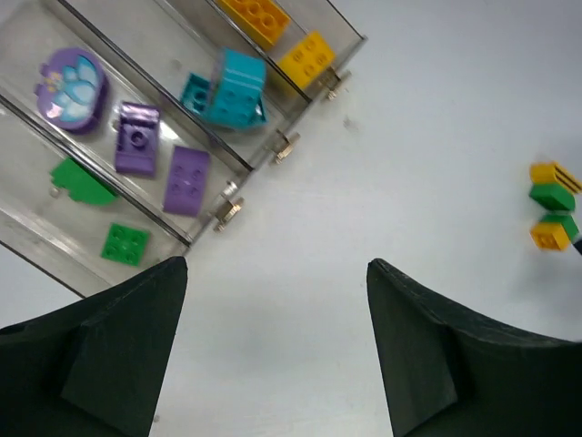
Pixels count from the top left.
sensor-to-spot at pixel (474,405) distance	6.4 centimetres.
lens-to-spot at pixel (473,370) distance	6.3 centimetres.
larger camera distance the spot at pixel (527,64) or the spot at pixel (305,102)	The spot at pixel (527,64).
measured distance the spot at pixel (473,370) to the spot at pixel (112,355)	8.1 centimetres.
